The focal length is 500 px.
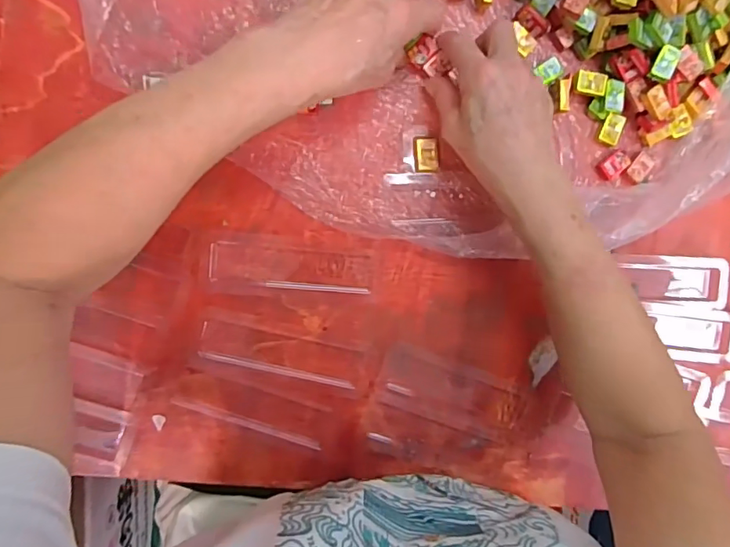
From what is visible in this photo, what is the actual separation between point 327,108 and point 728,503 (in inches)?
15.10

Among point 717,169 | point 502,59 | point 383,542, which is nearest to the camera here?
point 383,542

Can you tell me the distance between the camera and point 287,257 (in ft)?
1.309

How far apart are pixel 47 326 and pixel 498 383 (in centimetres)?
32.4

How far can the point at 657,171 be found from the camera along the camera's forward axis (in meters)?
0.419

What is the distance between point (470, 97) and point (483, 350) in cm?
20.4

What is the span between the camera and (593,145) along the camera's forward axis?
1.364 feet

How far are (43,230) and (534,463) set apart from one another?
1.303 feet

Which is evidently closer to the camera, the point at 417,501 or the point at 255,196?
the point at 417,501

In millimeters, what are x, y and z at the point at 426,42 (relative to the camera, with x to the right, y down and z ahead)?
(49, -181, 389)

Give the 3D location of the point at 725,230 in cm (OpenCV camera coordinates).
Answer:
(32.4, -3.9, 42.9)

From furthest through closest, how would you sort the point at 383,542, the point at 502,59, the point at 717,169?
the point at 717,169, the point at 502,59, the point at 383,542

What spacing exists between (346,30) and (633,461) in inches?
12.96

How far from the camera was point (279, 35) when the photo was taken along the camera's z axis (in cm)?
30.3

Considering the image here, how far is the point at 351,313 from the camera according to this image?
403mm

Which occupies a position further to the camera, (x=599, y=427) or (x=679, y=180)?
(x=679, y=180)

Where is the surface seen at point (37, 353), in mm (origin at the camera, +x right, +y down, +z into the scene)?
(-154, 38, 246)

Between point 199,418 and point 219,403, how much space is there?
1.9 cm

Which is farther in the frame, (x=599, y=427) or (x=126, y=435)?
(x=126, y=435)

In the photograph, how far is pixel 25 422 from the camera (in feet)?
0.781

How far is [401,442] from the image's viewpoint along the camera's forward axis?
0.416m

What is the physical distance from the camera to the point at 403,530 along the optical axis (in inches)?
12.61

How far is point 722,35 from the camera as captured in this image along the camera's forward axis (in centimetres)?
39.4
